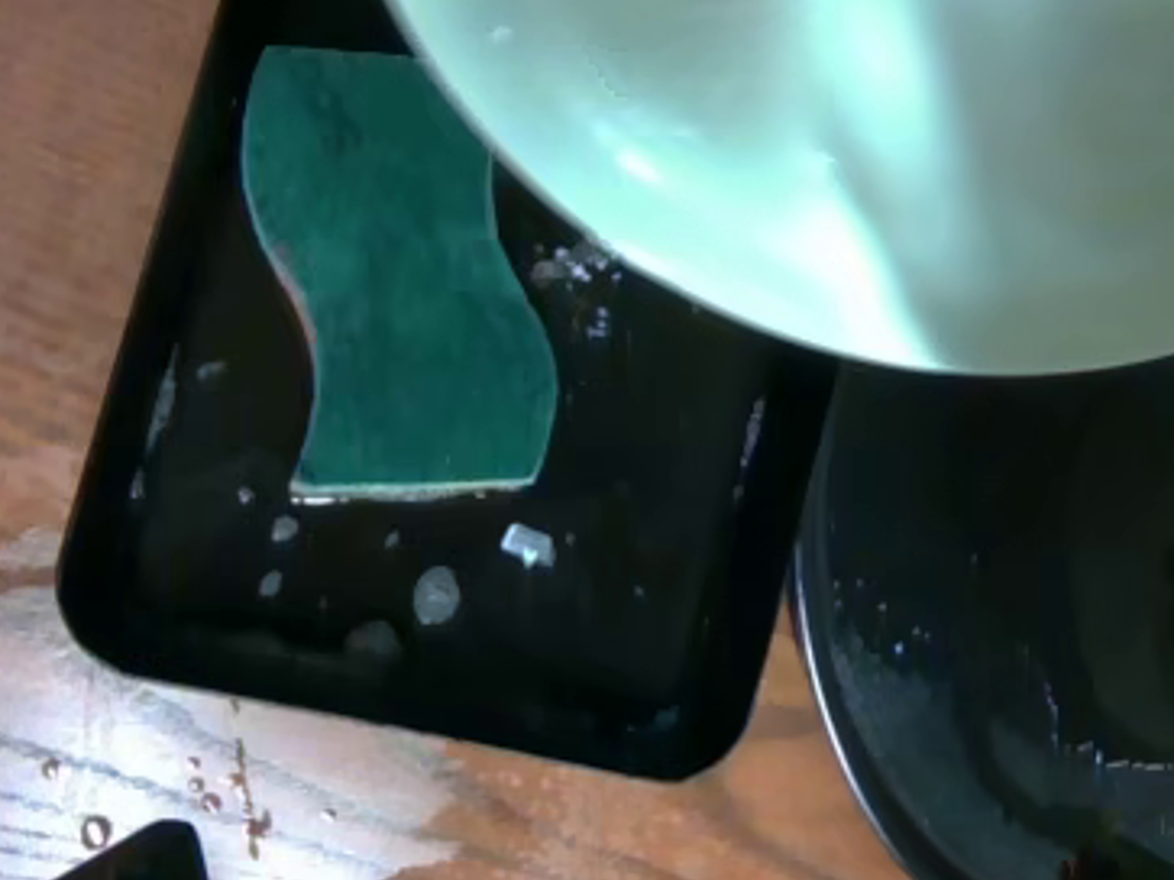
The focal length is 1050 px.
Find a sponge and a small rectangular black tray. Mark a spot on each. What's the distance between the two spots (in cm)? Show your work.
Sponge: at (363, 166), depth ≈ 27.7 cm
Small rectangular black tray: at (587, 668), depth ≈ 32.9 cm
Gap in the image plane ≈ 15.1 cm
Depth gap = 32.9 - 27.7 = 5.2 cm
Distance = √(gap in the image plane² + depth gap²) = √(15.1² + 5.2²) = 16.0 cm
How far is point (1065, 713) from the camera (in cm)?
38.4
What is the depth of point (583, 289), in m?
0.321
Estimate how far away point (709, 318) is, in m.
0.333
